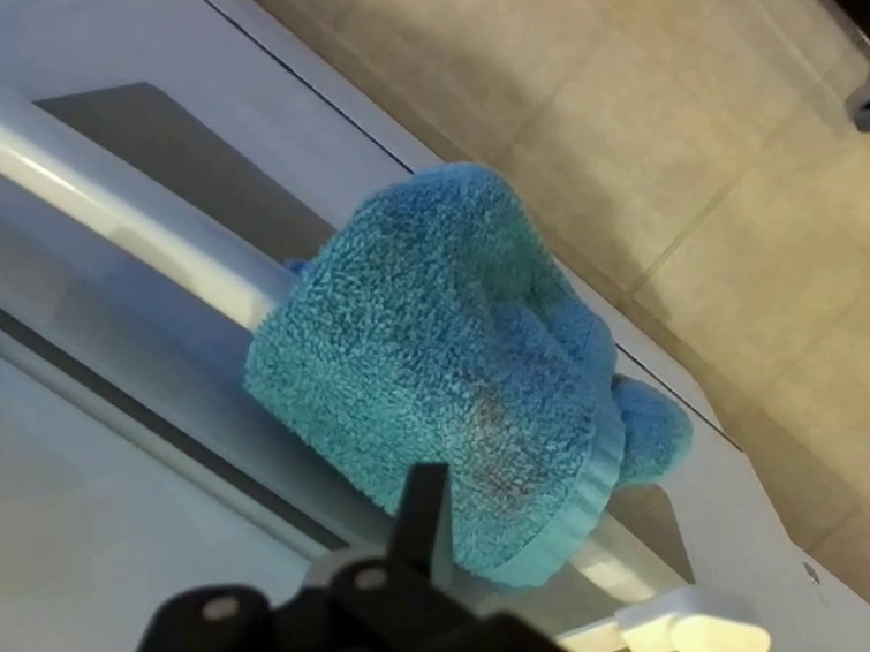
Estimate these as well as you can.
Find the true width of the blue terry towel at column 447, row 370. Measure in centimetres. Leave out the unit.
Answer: 11.7
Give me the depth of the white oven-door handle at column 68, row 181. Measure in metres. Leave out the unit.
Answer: 0.235
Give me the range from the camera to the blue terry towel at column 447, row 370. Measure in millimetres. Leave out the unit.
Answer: 252
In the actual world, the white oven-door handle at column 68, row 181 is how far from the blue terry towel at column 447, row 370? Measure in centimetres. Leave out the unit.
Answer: 11.7
